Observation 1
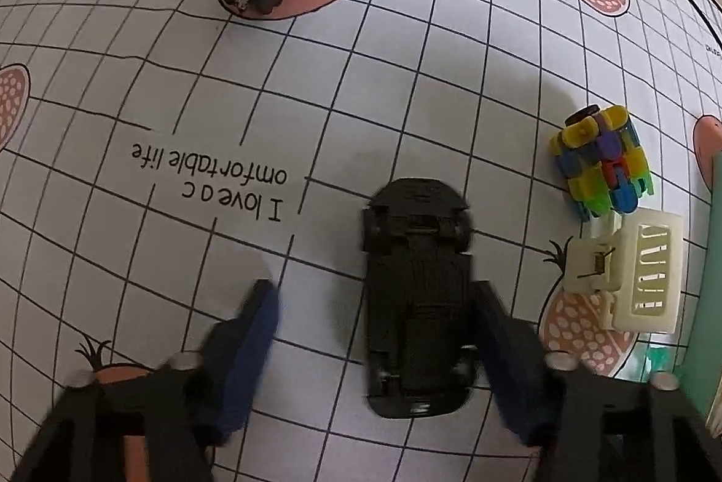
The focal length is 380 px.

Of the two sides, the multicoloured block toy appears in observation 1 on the right.
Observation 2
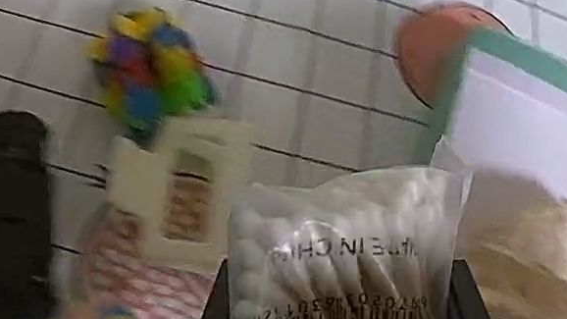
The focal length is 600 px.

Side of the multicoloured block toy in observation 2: left.
